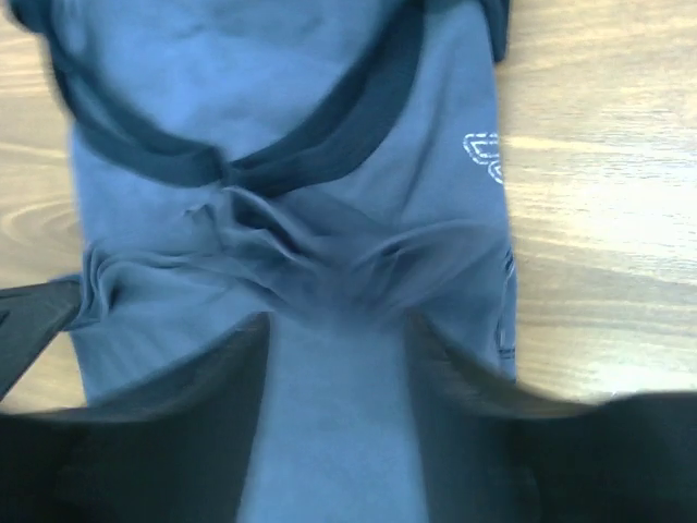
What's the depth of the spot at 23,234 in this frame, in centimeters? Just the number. 29.8
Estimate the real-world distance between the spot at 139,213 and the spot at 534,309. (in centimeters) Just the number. 22.3
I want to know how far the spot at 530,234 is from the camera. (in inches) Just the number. 7.3
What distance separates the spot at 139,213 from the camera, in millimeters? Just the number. 255
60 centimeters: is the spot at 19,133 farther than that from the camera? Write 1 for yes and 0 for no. 0
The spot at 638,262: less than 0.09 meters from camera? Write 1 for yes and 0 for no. 0
